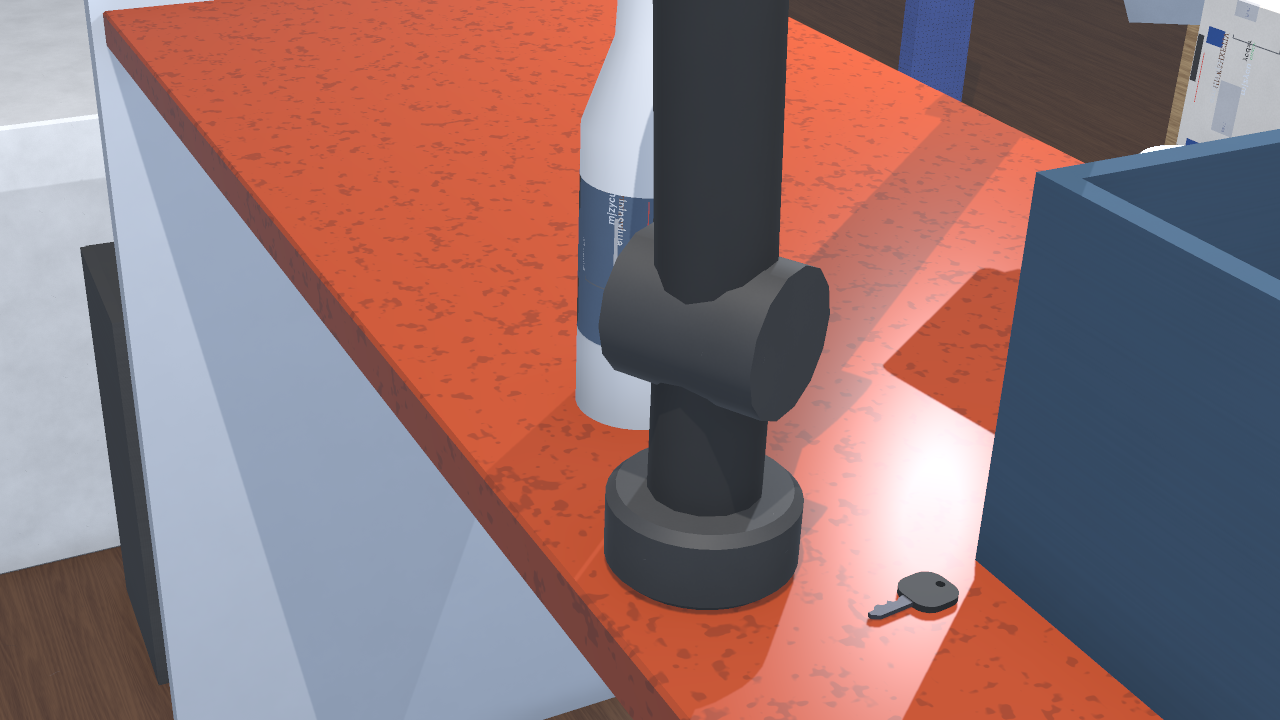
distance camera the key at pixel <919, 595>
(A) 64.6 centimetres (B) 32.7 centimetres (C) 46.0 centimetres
(A)
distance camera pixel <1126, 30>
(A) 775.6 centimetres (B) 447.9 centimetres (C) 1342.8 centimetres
(B)
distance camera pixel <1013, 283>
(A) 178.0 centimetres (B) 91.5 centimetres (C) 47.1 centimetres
(B)
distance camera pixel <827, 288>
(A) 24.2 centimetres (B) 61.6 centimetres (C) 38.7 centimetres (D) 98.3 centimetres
(B)
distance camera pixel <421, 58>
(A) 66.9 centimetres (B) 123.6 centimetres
(B)
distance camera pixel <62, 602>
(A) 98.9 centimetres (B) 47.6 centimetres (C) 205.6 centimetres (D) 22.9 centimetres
(C)
